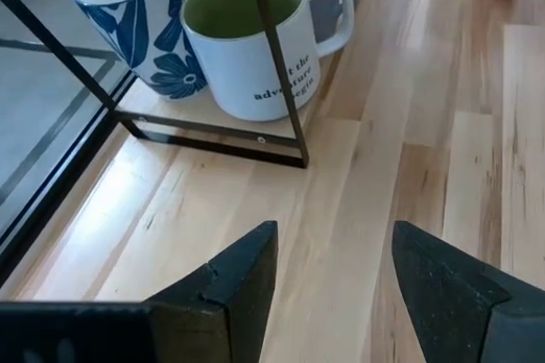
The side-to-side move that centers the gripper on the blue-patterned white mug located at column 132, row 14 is 13.7cm to the left.
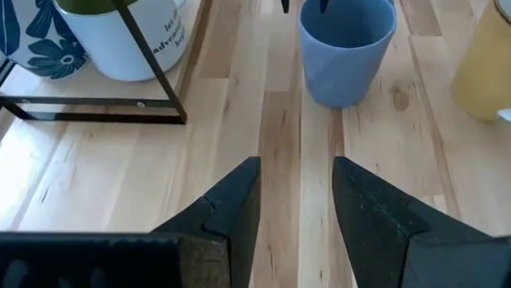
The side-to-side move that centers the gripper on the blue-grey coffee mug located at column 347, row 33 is 6.7cm to the right.
